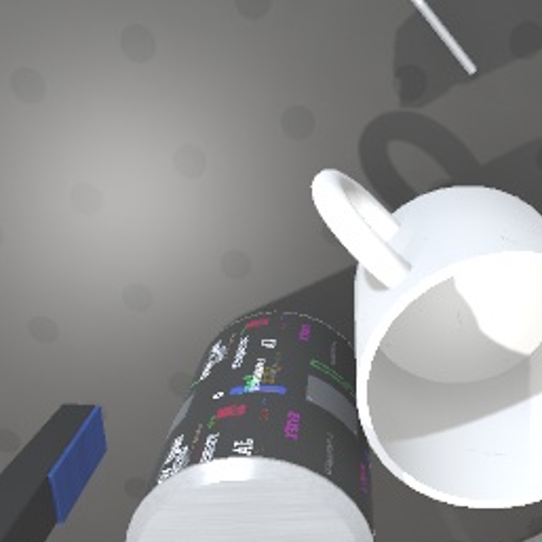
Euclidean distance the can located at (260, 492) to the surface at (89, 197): 14.5 centimeters
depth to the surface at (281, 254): 27.3 centimeters
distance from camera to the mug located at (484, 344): 27.2 centimeters
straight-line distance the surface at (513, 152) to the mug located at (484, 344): 8.1 centimeters
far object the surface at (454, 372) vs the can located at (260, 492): the surface at (454, 372)
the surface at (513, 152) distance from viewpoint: 24.8 centimeters
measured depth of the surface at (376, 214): 23.8 centimeters
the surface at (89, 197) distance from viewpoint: 27.3 centimeters
